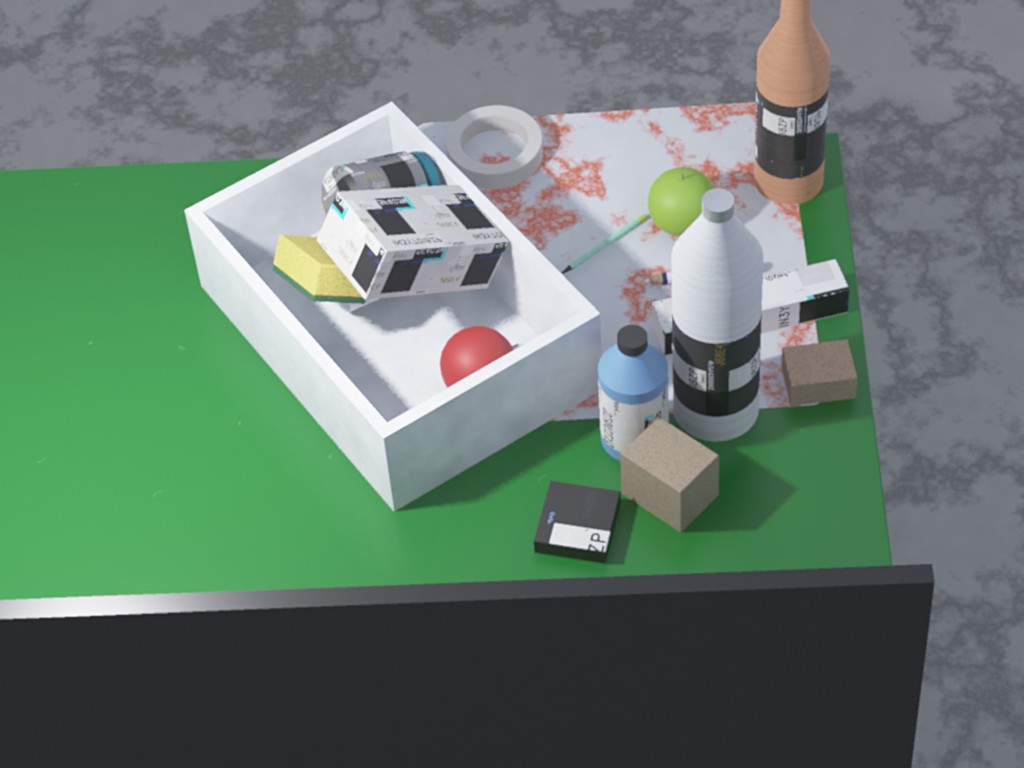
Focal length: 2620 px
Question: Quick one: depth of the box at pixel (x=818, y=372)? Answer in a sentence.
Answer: The estimated depth of the box at pixel (x=818, y=372) from the camera is 267 cm.

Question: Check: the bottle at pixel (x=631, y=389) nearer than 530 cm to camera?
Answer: yes

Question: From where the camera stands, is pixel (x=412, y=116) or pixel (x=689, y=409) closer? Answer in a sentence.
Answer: Out of pixel (x=412, y=116) and pixel (x=689, y=409), closest to the camera is pixel (x=689, y=409).

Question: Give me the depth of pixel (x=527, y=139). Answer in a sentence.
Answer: The distance between the camera and pixel (x=527, y=139) comes out to 293 cm.

